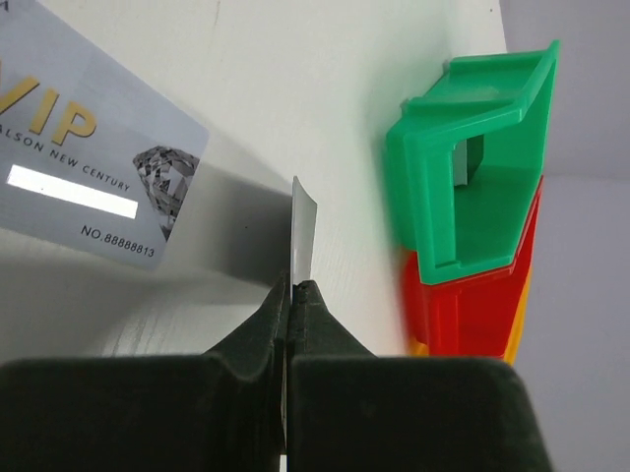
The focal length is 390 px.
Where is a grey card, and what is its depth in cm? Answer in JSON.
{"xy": [99, 154], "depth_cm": 11.0}
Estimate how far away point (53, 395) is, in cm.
3.1
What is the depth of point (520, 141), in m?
0.351
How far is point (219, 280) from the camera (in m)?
0.156
